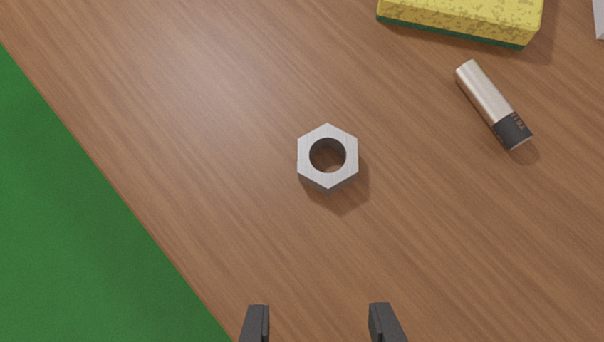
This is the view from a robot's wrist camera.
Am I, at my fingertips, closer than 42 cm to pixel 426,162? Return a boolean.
true
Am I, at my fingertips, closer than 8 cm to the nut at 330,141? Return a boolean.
false
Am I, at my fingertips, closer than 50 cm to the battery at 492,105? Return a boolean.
true
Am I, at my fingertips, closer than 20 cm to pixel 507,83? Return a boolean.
false
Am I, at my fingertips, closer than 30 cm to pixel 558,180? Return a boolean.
true
